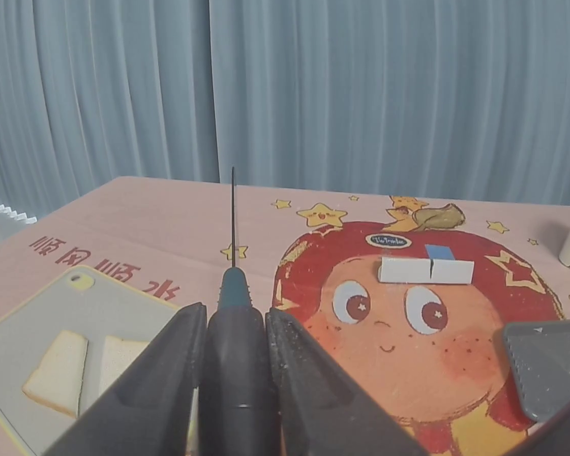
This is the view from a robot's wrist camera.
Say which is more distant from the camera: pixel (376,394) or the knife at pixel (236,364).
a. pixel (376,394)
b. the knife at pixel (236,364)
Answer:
a.
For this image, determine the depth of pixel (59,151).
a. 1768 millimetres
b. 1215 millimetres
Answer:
b.
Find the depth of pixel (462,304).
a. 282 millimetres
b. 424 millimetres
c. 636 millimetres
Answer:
a.
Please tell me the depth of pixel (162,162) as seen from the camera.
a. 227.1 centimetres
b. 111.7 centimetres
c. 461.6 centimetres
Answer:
b.
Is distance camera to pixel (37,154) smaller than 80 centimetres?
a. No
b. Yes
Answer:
a.
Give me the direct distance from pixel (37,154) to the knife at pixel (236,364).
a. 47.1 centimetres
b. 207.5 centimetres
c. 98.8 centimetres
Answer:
b.
